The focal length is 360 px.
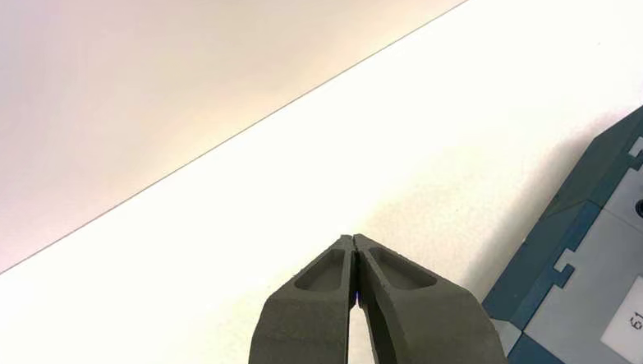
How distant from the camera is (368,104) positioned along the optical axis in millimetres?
378

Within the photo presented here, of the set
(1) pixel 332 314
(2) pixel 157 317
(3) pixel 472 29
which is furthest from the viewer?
(3) pixel 472 29

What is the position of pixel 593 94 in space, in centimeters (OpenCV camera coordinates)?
(27.7, -8.9, 35.4)

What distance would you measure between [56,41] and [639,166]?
38.4cm

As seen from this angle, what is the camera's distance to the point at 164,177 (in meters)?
0.378

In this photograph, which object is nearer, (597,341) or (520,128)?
(597,341)

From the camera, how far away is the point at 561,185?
1.083ft

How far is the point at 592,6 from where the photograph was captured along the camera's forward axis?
1.263 ft

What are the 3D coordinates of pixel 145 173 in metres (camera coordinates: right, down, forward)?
(-0.174, -0.008, 0.356)

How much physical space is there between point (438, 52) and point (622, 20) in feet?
0.654

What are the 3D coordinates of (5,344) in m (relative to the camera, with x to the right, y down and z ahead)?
(-0.301, 0.155, 0.342)

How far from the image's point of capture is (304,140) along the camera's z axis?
373 millimetres

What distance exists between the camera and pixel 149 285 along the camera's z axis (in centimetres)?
34.4

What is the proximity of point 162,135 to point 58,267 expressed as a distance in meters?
0.181

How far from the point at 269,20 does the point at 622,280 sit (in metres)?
0.305

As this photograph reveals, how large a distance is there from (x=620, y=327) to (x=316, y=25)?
30.9cm

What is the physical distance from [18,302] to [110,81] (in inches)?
10.36

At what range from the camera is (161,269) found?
347 mm

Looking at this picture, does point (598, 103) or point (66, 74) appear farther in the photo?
point (598, 103)

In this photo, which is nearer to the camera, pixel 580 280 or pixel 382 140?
pixel 580 280

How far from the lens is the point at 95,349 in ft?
1.084

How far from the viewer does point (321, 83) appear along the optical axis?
387 mm

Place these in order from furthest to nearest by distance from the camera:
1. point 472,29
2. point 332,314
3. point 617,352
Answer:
point 472,29 → point 617,352 → point 332,314
